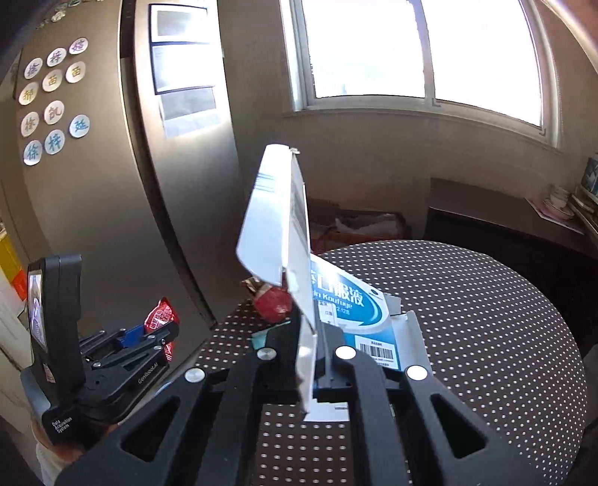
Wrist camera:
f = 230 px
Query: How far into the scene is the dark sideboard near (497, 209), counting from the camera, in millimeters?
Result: Roughly 618 millimeters
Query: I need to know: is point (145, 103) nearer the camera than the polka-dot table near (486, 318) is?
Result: Nope
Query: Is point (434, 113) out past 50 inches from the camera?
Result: Nope
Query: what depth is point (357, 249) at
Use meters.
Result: Roughly 0.398 meters
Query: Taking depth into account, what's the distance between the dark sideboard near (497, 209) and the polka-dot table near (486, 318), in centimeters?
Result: Roughly 66.6 centimeters
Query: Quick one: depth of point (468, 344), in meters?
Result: Roughly 0.209 meters
